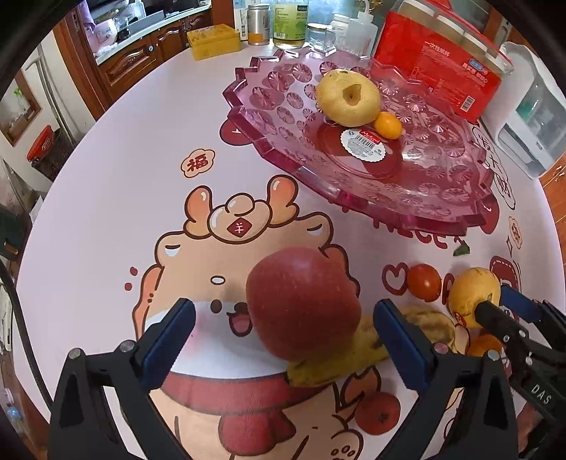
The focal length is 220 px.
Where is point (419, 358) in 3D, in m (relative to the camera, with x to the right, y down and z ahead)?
(0.052, 0.045, 0.061)

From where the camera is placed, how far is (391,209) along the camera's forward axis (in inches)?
4.20

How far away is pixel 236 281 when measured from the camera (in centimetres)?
15.9

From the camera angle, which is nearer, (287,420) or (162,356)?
(162,356)

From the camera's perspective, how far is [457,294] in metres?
0.14

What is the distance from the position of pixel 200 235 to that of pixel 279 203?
0.237ft

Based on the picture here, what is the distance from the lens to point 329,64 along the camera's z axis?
0.694 ft

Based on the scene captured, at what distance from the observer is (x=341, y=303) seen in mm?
98

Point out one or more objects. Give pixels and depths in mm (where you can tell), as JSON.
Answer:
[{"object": "yellow pear", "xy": [348, 97], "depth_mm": 183}, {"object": "pink glass dish", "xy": [417, 208]}, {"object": "red apple", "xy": [304, 304], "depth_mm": 94}, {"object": "small orange", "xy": [388, 125], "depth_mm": 203}, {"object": "tabletop", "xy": [116, 170], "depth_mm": 198}]

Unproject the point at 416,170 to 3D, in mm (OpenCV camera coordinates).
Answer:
(149, -77, 199)

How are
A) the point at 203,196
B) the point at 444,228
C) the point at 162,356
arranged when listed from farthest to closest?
the point at 203,196
the point at 444,228
the point at 162,356

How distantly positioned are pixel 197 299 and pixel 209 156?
14.1 centimetres

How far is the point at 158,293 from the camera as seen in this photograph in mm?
151

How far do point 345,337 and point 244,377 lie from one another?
0.08m

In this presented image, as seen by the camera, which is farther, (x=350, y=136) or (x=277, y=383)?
(x=350, y=136)

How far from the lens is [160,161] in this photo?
20.1cm

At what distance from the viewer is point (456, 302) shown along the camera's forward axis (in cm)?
13.5

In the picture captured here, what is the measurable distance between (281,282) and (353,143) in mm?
185
